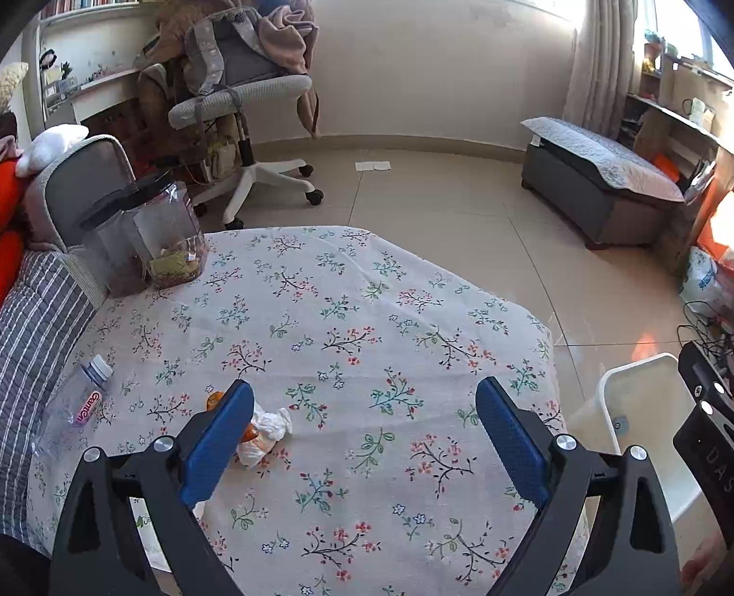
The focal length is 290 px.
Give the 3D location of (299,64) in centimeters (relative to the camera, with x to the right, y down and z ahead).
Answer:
(-22.1, -77.3, 72.0)

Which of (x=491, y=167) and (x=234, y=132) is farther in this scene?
(x=491, y=167)

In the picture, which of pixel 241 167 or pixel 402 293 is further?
pixel 241 167

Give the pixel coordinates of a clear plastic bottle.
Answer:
[74, 412]

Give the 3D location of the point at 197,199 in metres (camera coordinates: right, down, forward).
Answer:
(-0.734, -0.432, 1.069)

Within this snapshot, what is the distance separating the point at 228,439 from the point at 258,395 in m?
0.192

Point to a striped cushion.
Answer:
(23, 331)

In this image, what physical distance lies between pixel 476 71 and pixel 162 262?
1.698m

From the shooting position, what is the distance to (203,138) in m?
0.668

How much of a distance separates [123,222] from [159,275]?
0.104 meters

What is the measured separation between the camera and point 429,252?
2.788 ft

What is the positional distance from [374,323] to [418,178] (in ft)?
3.645

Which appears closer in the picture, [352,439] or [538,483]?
[538,483]

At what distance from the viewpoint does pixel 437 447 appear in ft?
0.698

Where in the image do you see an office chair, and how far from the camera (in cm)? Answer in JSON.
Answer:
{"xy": [238, 113], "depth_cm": 67.2}

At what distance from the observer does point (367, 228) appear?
0.944m

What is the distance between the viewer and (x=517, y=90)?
1186 mm

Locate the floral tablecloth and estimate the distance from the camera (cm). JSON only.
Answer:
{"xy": [351, 321], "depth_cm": 32.0}

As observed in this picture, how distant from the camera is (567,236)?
924 mm

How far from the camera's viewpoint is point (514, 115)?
1.305 meters

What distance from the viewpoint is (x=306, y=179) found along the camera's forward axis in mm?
1271
